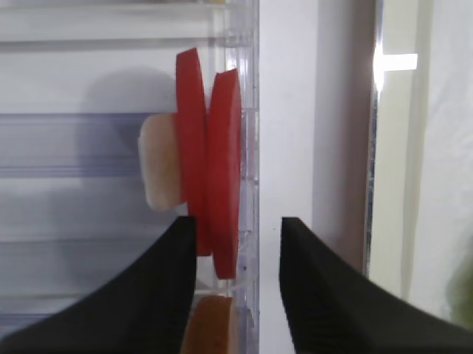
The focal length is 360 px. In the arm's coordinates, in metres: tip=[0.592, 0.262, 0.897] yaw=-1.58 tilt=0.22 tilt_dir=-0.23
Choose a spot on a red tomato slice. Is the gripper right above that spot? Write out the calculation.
Red tomato slice: at (224, 129)
Spot straight below the gripper: (240, 243)
Offset right in the picture ≈ -0.004 m
Offset up in the picture ≈ 0.038 m
Picture right, in the arm's axes = (cos(yaw), sin(yaw)) = (cos(-1.58), sin(-1.58)) = (-0.009, -1.000)
Picture up, in the arm's axes = (-sin(yaw), cos(yaw)) = (1.000, -0.009)
Move = offset right * picture right + offset up * picture up = -0.004 * (-0.009, -1.000) + 0.038 * (1.000, -0.009) = (0.038, 0.004) m
Goal = tip + move = (0.592, 0.262) + (0.038, 0.004) = (0.630, 0.266) m
Length of the move = sqrt(0.038^2 + 0.004^2) = 0.038 m
Lined up (within 0.02 m)? 0.038 >= 0.02, so no
